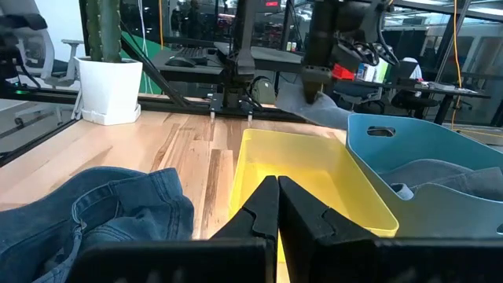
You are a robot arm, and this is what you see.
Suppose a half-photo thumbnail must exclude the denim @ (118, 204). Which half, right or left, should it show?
right
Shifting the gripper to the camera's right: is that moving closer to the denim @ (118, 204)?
no
